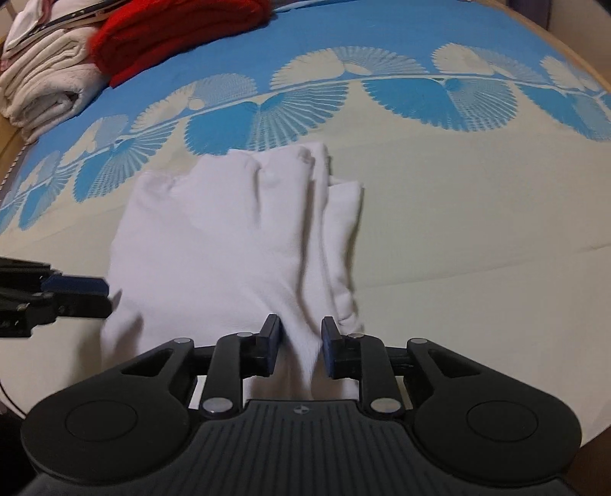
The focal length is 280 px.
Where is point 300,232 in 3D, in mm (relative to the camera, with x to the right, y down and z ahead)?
(0, -17, 218)

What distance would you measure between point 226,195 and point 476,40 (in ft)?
2.31

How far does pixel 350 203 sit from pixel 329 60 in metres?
0.39

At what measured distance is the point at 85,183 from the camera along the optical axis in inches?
17.59

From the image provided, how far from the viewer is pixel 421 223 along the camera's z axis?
0.26m

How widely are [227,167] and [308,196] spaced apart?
0.09 meters

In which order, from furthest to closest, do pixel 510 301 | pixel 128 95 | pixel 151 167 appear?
pixel 128 95 > pixel 151 167 > pixel 510 301

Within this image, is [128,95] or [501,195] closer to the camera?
[501,195]

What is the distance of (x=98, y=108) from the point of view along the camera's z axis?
0.66 metres

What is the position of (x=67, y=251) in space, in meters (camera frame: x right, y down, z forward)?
(-0.396, -0.005, 0.367)

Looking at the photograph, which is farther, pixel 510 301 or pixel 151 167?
pixel 151 167

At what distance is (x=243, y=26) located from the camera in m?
0.65

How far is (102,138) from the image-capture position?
52.4cm

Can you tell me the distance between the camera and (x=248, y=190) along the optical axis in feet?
0.81

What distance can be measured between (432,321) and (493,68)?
20.80 inches

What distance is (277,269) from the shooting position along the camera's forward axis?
202mm

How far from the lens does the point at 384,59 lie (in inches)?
16.98

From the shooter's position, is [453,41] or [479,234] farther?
[453,41]

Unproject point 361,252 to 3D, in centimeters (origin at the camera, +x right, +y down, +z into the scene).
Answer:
(5.6, -0.2, 25.8)

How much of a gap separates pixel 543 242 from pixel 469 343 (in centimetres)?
14.6

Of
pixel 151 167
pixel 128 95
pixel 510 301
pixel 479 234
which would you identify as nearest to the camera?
pixel 510 301

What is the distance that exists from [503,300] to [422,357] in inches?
7.77

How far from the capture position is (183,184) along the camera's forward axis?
0.900ft
